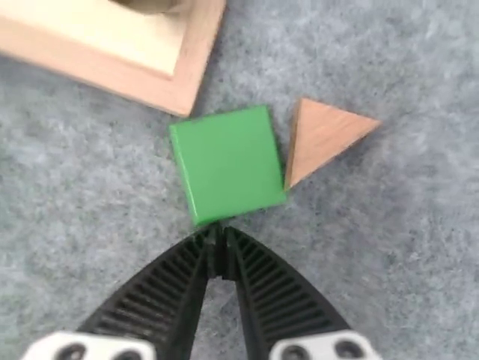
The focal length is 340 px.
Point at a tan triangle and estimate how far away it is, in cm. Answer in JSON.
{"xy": [321, 138], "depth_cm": 12.4}
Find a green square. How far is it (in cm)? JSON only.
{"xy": [226, 163], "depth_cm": 11.7}
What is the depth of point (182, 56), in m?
0.112
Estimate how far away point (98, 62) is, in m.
0.109
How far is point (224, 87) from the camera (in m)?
0.125
